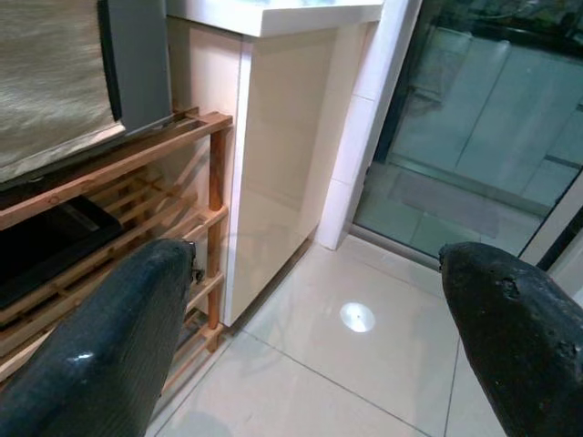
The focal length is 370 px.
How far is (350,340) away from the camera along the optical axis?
3.319 feet

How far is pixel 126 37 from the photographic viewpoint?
395 millimetres

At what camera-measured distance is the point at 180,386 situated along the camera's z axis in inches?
33.74

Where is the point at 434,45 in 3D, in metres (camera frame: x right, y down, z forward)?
(0.390, -0.465, 1.021)

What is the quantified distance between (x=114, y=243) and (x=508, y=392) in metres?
0.57

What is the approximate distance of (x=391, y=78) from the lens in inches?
40.02

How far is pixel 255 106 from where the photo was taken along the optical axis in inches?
23.55

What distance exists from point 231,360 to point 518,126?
0.98 m

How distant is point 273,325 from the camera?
1.01 m

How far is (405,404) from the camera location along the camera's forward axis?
90.5 centimetres

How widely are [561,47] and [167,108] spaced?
0.96m

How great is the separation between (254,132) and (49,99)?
33.0cm

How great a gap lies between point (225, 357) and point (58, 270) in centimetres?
54.2

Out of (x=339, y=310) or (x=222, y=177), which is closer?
(x=222, y=177)

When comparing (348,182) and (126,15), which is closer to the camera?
(126,15)

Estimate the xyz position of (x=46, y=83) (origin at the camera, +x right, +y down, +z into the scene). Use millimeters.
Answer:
(-224, -119, 337)

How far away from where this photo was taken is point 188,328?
856 millimetres

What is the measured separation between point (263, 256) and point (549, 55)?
0.87 meters

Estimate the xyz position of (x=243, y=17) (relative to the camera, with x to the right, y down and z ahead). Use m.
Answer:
(-0.066, -0.262, 0.494)

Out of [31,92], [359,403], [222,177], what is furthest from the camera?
[359,403]

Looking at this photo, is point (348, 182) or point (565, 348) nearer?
point (565, 348)

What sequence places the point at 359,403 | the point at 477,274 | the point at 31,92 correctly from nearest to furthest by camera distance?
1. the point at 477,274
2. the point at 31,92
3. the point at 359,403

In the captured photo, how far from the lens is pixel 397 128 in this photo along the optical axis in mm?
1167
